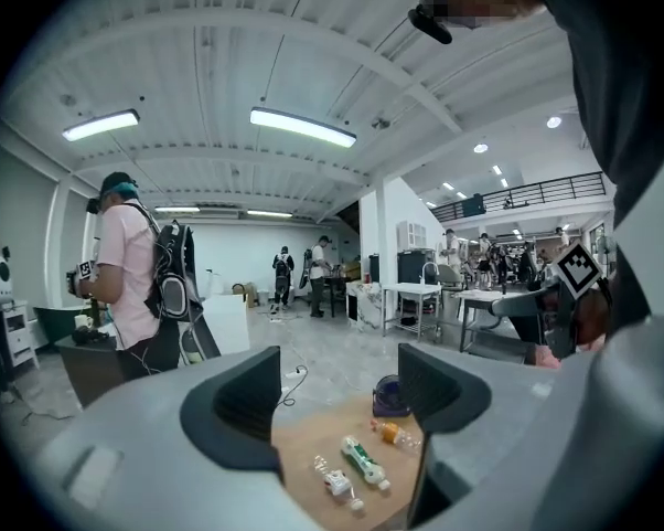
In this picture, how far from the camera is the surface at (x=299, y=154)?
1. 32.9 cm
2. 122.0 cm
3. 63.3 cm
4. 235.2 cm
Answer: 4. 235.2 cm
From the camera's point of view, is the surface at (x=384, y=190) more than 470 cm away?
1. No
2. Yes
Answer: 1. No
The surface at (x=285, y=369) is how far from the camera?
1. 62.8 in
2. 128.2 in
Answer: 1. 62.8 in
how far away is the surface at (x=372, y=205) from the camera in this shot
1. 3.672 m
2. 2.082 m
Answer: 1. 3.672 m
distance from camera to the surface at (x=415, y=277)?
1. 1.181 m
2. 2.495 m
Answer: 2. 2.495 m
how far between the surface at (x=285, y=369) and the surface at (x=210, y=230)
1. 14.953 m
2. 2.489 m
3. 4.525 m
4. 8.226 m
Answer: 3. 4.525 m
